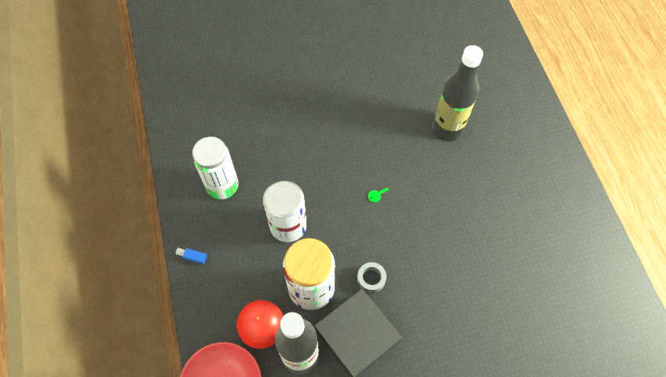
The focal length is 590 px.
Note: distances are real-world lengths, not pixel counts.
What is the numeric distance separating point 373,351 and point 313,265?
0.177 metres

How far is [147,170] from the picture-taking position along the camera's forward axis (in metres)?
1.907

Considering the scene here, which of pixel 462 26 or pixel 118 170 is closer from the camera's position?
pixel 462 26

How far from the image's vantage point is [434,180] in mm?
1108

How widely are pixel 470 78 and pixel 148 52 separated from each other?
66.7 cm

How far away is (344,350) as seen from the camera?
93.6cm

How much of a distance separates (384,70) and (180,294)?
594mm

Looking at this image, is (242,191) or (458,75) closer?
(458,75)

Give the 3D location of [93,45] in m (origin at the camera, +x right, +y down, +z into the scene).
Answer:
(-0.672, -0.399, 1.665)

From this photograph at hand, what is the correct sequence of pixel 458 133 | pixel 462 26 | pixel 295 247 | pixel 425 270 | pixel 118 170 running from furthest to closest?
pixel 118 170
pixel 462 26
pixel 458 133
pixel 425 270
pixel 295 247

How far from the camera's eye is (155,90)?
3.909 feet

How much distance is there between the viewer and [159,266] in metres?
1.769

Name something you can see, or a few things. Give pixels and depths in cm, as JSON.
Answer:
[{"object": "jar", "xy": [309, 273], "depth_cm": 87.8}, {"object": "box", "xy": [357, 334], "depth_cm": 94.7}, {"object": "can", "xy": [285, 210], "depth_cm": 94.8}]

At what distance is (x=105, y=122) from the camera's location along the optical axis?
160.0 centimetres

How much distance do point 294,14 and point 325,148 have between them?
1.102 ft

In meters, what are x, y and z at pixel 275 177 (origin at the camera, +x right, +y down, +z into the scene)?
(-0.108, -0.020, 1.109)

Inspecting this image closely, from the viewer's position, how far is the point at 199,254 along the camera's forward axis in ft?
3.383

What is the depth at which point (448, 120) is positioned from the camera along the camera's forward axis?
108.1 centimetres
